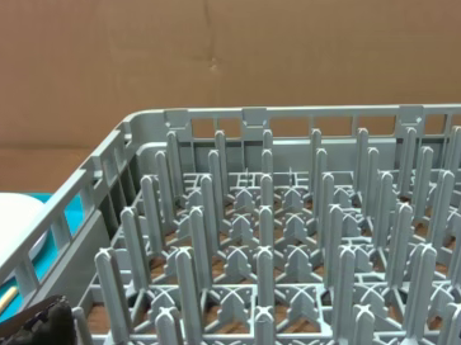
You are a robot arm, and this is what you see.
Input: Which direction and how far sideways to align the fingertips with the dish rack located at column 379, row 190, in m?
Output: Right by 0.108 m
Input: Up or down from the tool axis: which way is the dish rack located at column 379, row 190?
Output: Down
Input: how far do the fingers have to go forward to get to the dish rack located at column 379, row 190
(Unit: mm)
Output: 297 mm
